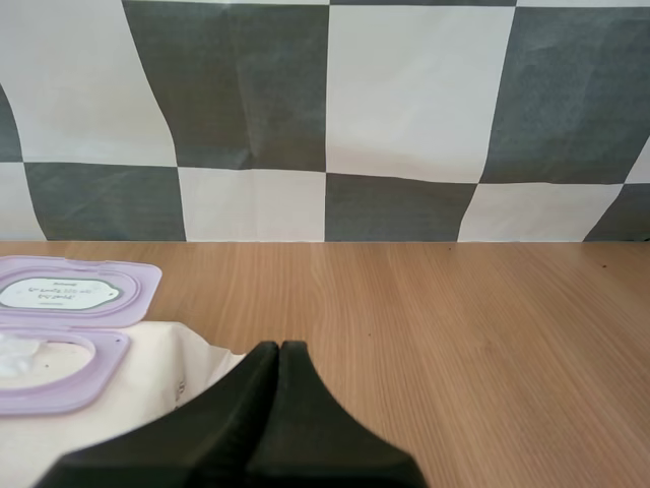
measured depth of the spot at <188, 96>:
0.36 m
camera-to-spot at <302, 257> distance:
0.43 m
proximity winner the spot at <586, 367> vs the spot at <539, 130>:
the spot at <586, 367>
